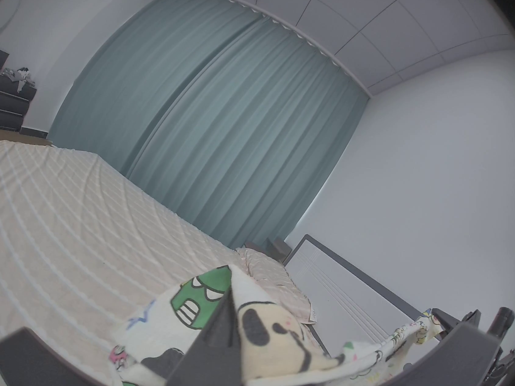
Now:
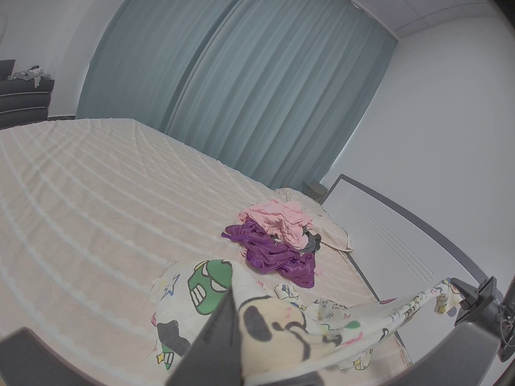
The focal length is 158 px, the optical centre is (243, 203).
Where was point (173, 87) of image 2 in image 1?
[144, 127]
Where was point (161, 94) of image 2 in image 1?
[131, 132]
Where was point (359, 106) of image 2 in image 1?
[328, 164]
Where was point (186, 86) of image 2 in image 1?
[157, 128]
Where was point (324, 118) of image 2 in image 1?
[292, 176]
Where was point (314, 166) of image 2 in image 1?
[279, 223]
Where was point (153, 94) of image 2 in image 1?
[124, 130]
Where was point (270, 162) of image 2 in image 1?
[233, 218]
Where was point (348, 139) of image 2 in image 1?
[315, 197]
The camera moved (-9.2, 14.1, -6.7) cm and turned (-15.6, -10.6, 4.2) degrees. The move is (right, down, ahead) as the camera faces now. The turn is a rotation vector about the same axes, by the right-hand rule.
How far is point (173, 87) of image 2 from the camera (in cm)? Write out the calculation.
In image 1: (144, 127)
Lens distortion: too large to triangulate
Estimated depth ≈ 128.9 cm
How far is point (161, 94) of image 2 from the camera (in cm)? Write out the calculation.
In image 1: (131, 132)
Lens distortion: too large to triangulate
Estimated depth ≈ 131.5 cm
